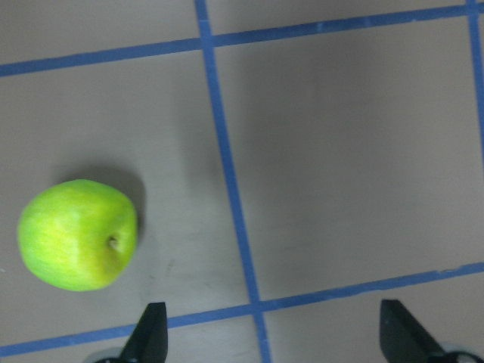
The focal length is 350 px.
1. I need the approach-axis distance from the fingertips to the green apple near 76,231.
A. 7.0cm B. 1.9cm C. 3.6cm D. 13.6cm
A
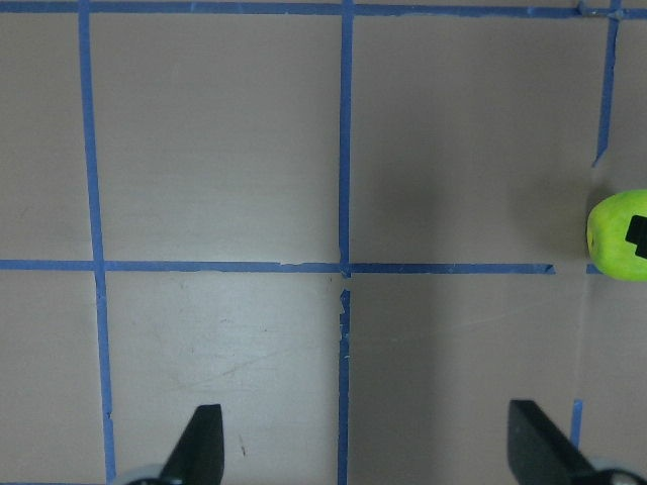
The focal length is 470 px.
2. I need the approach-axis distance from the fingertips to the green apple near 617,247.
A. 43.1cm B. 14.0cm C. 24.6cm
C
